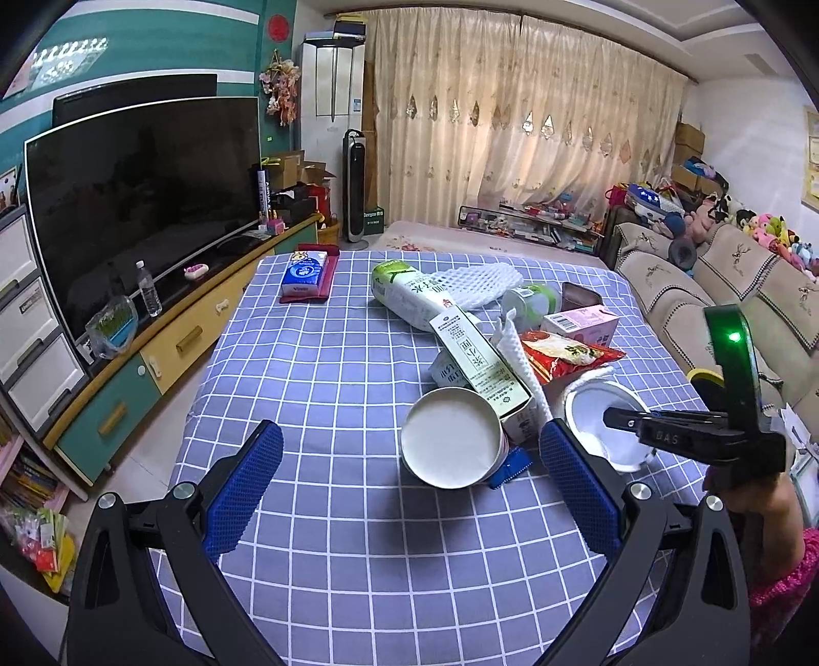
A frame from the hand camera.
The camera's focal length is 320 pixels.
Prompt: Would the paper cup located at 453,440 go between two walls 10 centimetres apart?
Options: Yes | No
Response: Yes

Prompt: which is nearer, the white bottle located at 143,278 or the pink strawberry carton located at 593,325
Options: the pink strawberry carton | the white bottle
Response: the pink strawberry carton

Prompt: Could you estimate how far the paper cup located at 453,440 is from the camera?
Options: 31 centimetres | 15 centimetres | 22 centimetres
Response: 15 centimetres

